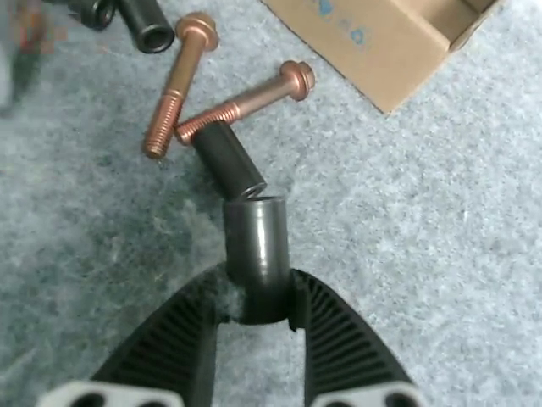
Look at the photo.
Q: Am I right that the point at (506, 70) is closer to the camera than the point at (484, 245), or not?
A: No.
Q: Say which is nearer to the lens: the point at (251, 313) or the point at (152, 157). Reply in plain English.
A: It's the point at (251, 313).
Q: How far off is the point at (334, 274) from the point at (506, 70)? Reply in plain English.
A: Just about 215 mm.
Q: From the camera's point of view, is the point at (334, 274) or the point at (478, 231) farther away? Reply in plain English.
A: That would be the point at (478, 231).
